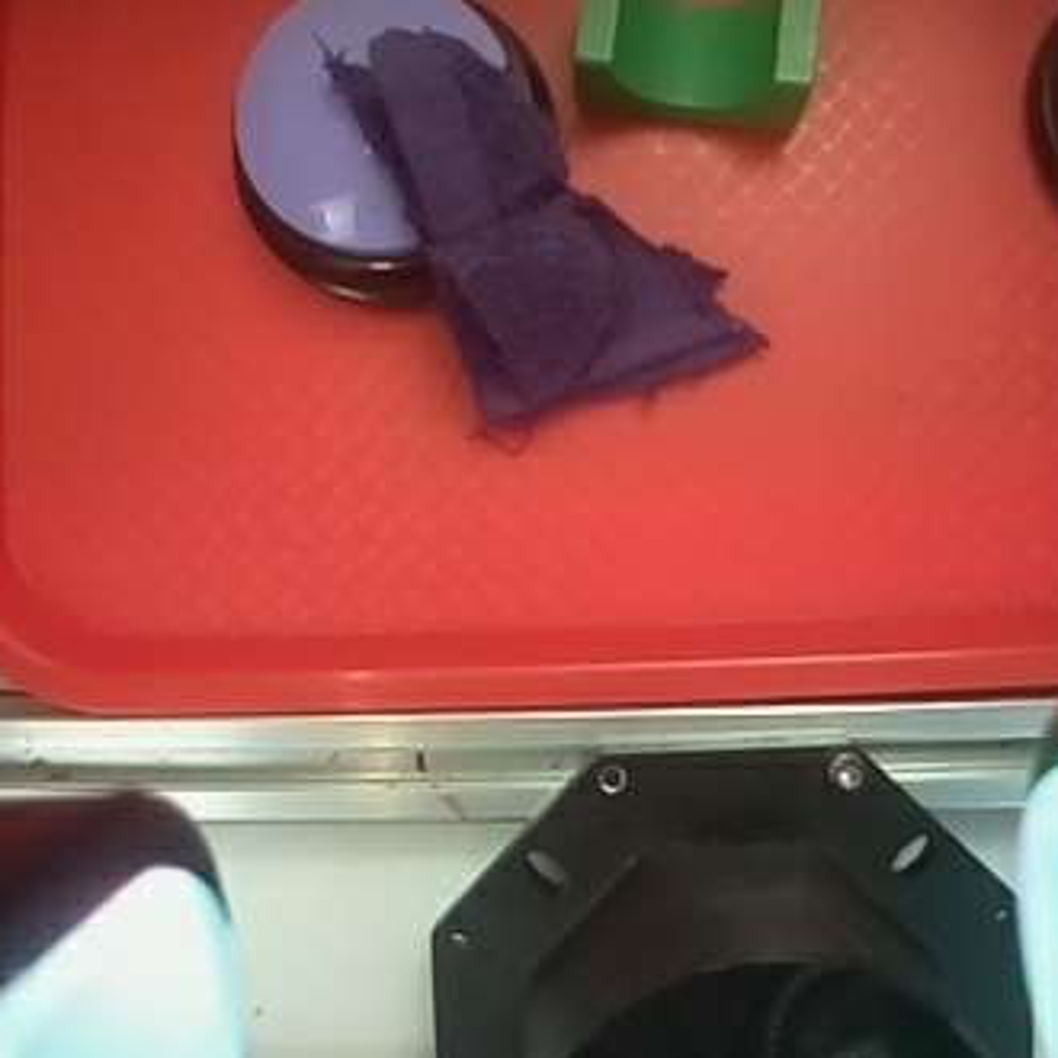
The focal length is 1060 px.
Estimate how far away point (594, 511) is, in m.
0.28
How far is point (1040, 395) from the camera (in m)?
0.29
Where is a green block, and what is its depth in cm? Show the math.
Location: (710, 62)
Endpoints: (578, 31), (817, 59)
Span in the image = √((817 − 578)² + (59 − 31)²) = 241 px
True span ≈ 6.0 cm
Depth = focal length × true span / span in the image = 1060 × 6.0 / 241 = 26.4 cm
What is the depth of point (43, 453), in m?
0.28
